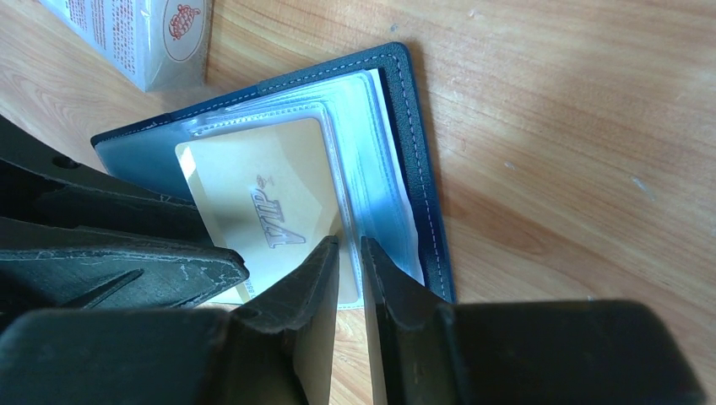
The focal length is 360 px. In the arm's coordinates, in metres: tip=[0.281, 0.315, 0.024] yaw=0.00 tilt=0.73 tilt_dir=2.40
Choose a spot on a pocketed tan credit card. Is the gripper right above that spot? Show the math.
Pocketed tan credit card: pixel (257, 170)
Where the gripper would land: (341, 242)
Gap right in the image ~ -0.033 m
Gap up in the image ~ 0.029 m
Image right, in the arm's axes = (cos(yaw), sin(yaw)) = (cos(0.00), sin(0.00)) = (1.000, 0.000)
Image up, in the arm's axes = (-sin(yaw), cos(yaw)) = (0.000, 1.000)
Move = gap right * image right + gap up * image up = -0.033 * (1.000, 0.000) + 0.029 * (0.000, 1.000) = (-0.033, 0.029) m
New position = tip + move = (0.281, 0.315) + (-0.033, 0.029) = (0.248, 0.344) m
Length of the move = sqrt((-0.033)**2 + 0.029**2) = 0.044 m
Lined up (within 0.02 m)? 0.044 >= 0.02, so no
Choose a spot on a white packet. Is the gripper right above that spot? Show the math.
White packet: pixel (148, 34)
Where the gripper would land: (341, 242)
Gap right in the image ~ -0.075 m
Gap up in the image ~ 0.081 m
Image right, in the arm's axes = (cos(yaw), sin(yaw)) = (cos(0.00), sin(0.00)) = (1.000, 0.000)
Image up, in the arm's axes = (-sin(yaw), cos(yaw)) = (0.000, 1.000)
Move = gap right * image right + gap up * image up = -0.075 * (1.000, 0.000) + 0.081 * (0.000, 1.000) = (-0.075, 0.081) m
New position = tip + move = (0.281, 0.315) + (-0.075, 0.081) = (0.206, 0.396) m
Length of the move = sqrt((-0.075)**2 + 0.081**2) = 0.110 m
Lined up (within 0.02 m)? 0.110 >= 0.02, so no
